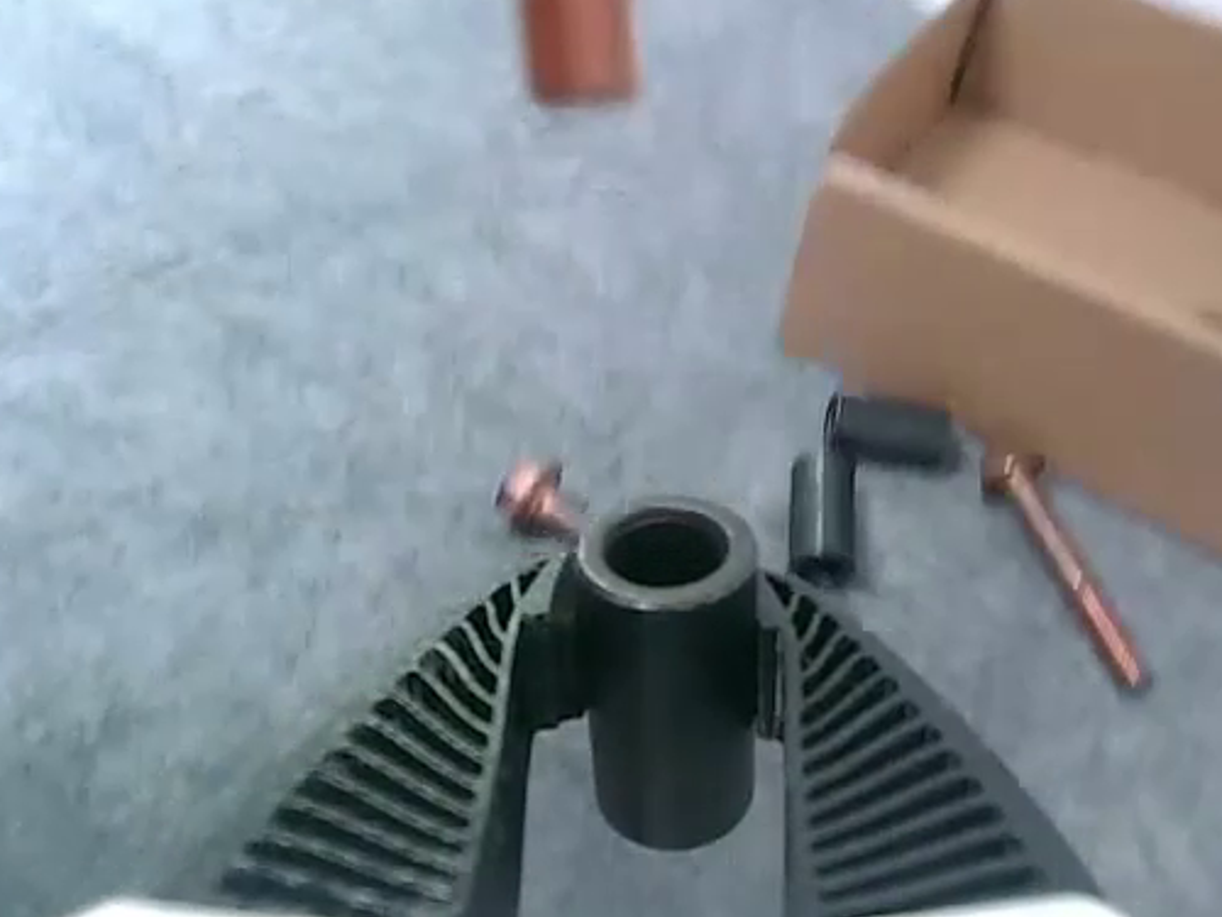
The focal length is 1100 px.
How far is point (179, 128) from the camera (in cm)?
36.9
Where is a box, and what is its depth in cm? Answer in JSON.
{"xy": [1176, 255], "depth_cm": 42.2}
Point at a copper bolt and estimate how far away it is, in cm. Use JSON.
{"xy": [1008, 470], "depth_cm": 31.7}
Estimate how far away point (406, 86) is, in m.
0.408
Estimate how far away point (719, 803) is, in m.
0.132
